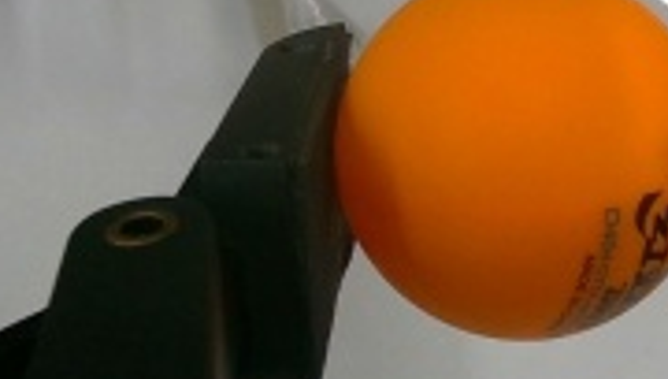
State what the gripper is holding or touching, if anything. The gripper's finger appears to be touching an orange ball with dark printing on it.
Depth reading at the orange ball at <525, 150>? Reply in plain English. Close to 8 cm.
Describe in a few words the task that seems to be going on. Grasping or handling a ball.
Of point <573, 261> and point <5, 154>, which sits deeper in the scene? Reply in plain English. Farther: point <5, 154>
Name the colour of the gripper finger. The gripper finger is black.
